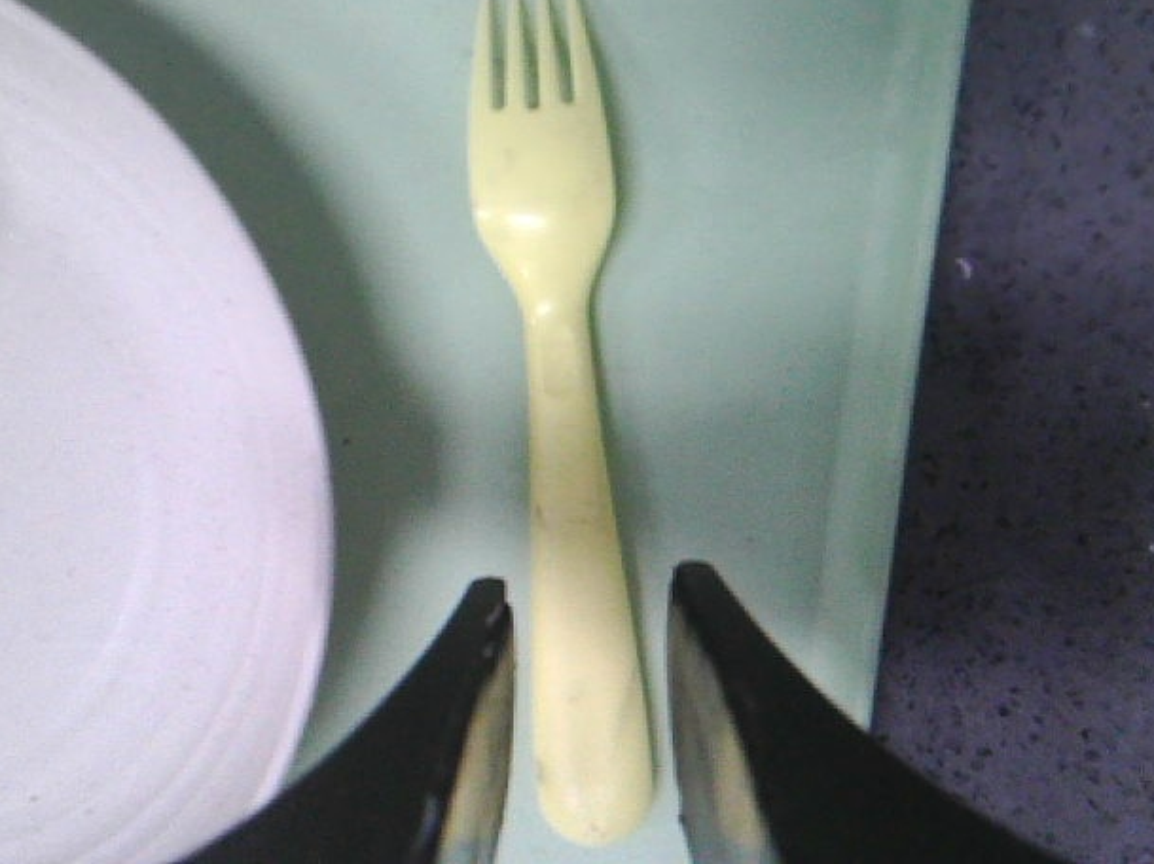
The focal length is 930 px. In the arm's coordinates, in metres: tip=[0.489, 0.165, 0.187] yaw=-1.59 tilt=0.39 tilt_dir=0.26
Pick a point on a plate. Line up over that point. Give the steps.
Plate: at (160, 493)
Spot straight below the gripper: (644, 558)
Error right in the picture ~ -0.090 m
Error up in the picture ~ 0.015 m
Picture right, in the arm's axes = (cos(yaw), sin(yaw)) = (cos(-1.59), sin(-1.59)) = (-0.019, -1.000)
Picture up, in the arm's axes = (-sin(yaw), cos(yaw)) = (1.000, -0.019)
Move = error right * picture right + error up * picture up = -0.090 * (-0.019, -1.000) + 0.015 * (1.000, -0.019) = (0.017, 0.090) m
Goal = tip + move = (0.489, 0.165) + (0.017, 0.090) = (0.506, 0.255) m
Distance to move = sqrt(0.017**2 + 0.090**2) = 0.092 m
Lined up already (within 0.02 m)? 0.092 >= 0.02, so no
